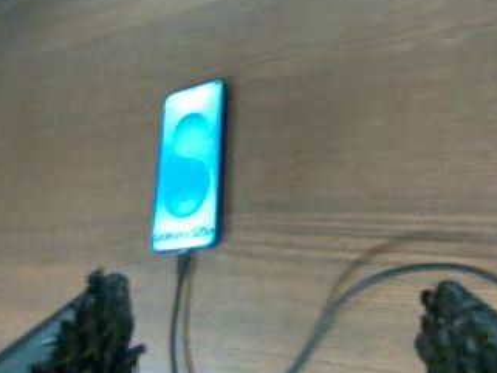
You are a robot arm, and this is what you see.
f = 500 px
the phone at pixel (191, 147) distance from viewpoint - 47 cm
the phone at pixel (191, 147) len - 16 cm
